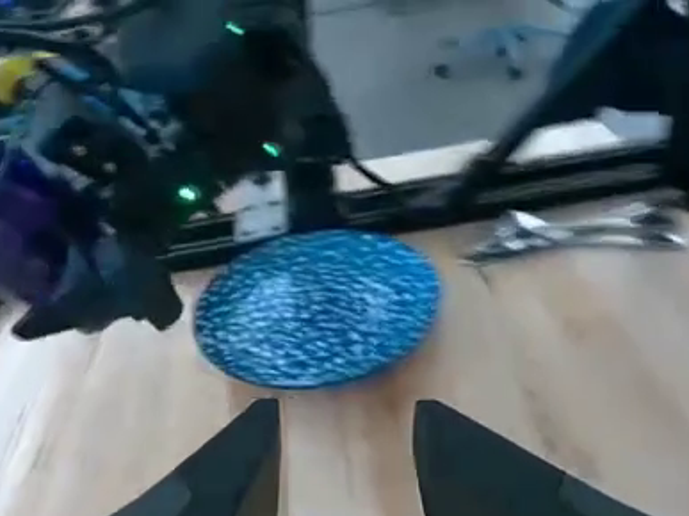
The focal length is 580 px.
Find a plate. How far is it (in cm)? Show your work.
Position in the image: (316, 306)
Edge pixels: (194, 309), (437, 309)
Size in the image = 437 - 194 = 243 px
Physical size ~ 21.0 cm
Distance = focal length * physical size / size in the image = 580 * 21.0 / 243 = 50.1 cm
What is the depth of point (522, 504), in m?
0.067
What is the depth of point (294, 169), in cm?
55.4
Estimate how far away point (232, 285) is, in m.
0.542
